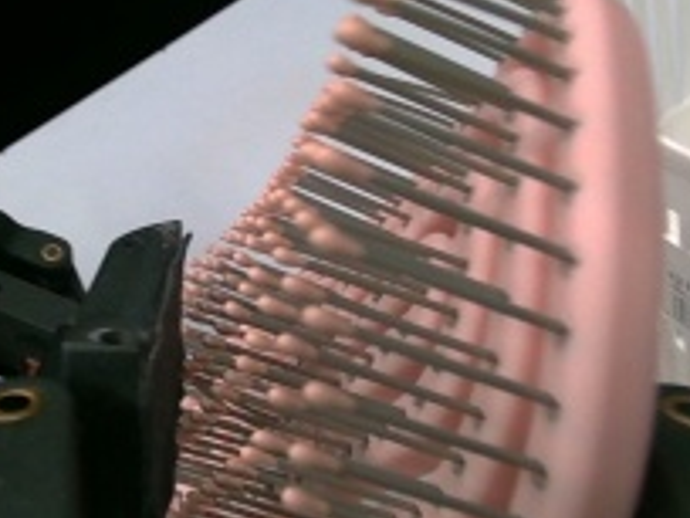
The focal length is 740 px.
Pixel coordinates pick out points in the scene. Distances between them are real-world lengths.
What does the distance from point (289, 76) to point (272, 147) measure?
2.41 inches

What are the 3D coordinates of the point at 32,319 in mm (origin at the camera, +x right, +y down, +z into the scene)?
(-73, 14, 164)

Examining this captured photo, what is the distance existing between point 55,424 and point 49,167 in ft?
1.28

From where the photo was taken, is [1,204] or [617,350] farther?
[1,204]

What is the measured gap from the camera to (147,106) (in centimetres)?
42.7

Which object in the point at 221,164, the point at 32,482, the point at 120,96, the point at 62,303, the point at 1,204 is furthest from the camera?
the point at 120,96

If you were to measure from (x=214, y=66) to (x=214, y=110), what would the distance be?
46mm

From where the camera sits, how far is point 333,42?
0.41 m

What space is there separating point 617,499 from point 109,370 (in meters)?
0.04

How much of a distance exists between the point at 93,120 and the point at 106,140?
0.03 meters

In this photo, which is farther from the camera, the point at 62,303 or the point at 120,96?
the point at 120,96

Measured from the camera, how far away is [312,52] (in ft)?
1.35

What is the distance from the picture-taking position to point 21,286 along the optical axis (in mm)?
169

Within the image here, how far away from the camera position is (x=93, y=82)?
0.99 m

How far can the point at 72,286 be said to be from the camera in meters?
0.18

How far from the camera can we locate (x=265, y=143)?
1.202 feet

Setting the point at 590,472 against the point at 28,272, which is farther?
the point at 28,272

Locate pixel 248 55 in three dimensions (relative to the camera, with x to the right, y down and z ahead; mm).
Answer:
(-58, -121, 430)

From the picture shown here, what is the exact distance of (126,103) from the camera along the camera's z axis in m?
0.44

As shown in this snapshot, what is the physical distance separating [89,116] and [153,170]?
0.09 meters

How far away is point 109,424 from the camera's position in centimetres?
7.0

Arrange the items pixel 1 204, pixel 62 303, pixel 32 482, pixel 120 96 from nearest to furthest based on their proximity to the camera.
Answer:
pixel 32 482
pixel 62 303
pixel 1 204
pixel 120 96

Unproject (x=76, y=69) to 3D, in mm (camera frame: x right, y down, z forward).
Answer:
(-372, -263, 969)
